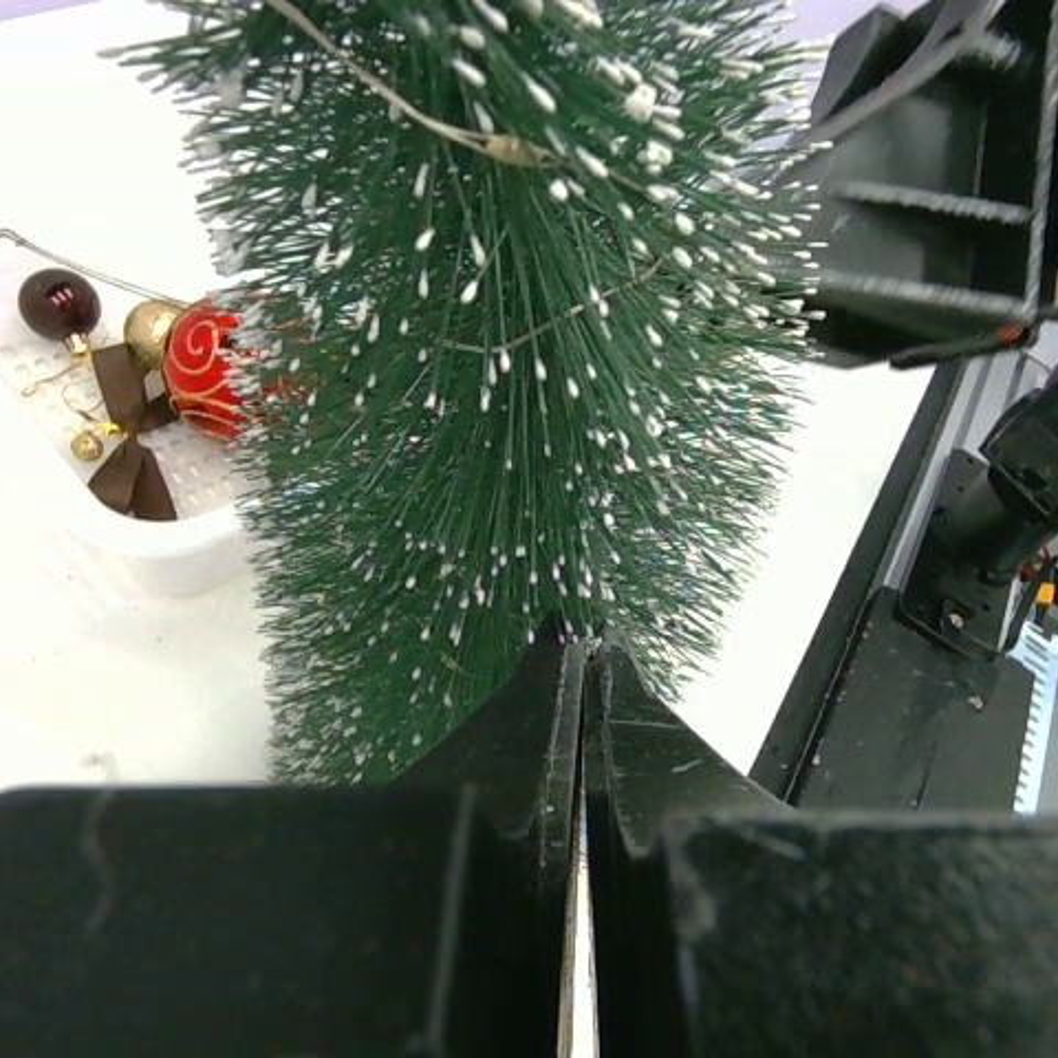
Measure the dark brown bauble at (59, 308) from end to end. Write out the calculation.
True span ≈ 3.6 cm
Edge pixels: (59, 270), (59, 340)
Span in pixels = 340 − 270 = 70 px
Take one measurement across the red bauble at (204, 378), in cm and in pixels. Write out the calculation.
True span ≈ 6.3 cm
Edge pixels: (204, 303), (204, 430)
Span in pixels = 430 − 303 = 127 px
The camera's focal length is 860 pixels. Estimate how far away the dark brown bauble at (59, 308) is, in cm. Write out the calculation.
Depth = focal length × true span ÷ span in pixels = 860 × 3.6 ÷ 70 = 44.2 cm
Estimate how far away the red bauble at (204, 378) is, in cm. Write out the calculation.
Depth = focal length × true span ÷ span in pixels = 860 × 6.3 ÷ 127 = 42.7 cm
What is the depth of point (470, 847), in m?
0.037
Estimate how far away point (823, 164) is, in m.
0.190
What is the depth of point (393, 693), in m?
0.173
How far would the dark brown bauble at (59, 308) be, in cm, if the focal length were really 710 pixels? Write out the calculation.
Depth = focal length × true span ÷ span in pixels = 710 × 3.6 ÷ 70 = 36.5 cm
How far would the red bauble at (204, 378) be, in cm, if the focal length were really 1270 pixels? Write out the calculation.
Depth = focal length × true span ÷ span in pixels = 1270 × 6.3 ÷ 127 = 63.0 cm
